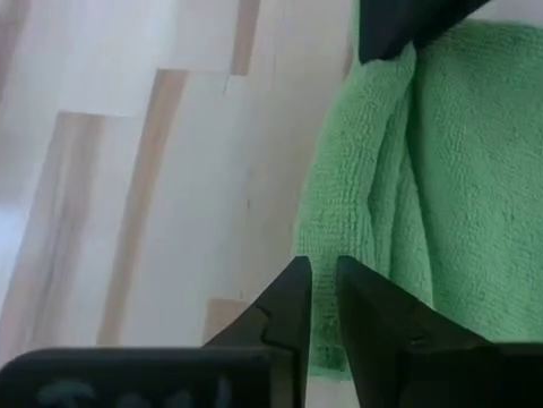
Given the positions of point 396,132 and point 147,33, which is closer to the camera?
point 396,132

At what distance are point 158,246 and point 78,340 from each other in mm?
50

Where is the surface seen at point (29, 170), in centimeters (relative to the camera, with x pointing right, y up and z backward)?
(-11.2, 1.5, -17.4)

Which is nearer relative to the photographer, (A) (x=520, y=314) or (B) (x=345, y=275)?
(B) (x=345, y=275)

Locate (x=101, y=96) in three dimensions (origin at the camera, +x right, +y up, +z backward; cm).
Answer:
(-8.1, 5.1, -17.9)

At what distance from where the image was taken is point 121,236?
0.533 ft

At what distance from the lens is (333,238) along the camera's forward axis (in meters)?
0.108

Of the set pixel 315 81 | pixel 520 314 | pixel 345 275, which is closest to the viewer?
pixel 345 275

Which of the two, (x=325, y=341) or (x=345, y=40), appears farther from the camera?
(x=345, y=40)

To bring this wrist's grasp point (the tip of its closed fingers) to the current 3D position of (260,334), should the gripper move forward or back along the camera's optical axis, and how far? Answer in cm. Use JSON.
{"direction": "back", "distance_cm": 4.7}

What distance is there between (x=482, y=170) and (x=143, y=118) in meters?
0.150

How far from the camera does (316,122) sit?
0.165m

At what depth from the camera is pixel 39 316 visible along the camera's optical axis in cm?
15.8

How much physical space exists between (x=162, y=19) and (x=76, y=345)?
0.156 m

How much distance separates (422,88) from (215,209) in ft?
0.331

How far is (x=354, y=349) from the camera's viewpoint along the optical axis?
0.281 feet

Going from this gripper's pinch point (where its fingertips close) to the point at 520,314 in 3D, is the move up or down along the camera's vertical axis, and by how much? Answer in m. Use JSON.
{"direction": "down", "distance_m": 0.022}

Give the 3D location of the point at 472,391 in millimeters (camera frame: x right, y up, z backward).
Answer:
(23, -21, -40)

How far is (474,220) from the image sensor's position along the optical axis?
0.139 metres

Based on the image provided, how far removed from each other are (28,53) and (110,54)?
4.3 centimetres

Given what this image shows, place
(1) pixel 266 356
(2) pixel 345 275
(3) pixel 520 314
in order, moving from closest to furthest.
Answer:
1. (1) pixel 266 356
2. (2) pixel 345 275
3. (3) pixel 520 314

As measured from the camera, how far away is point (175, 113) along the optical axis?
17.3 centimetres

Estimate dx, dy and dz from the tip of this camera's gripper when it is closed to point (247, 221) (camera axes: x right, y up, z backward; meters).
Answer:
(-0.026, 0.012, -0.050)

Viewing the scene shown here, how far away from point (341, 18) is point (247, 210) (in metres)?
0.103

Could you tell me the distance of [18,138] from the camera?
0.585ft

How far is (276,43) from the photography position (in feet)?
0.578

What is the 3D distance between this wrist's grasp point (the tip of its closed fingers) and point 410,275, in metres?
0.045
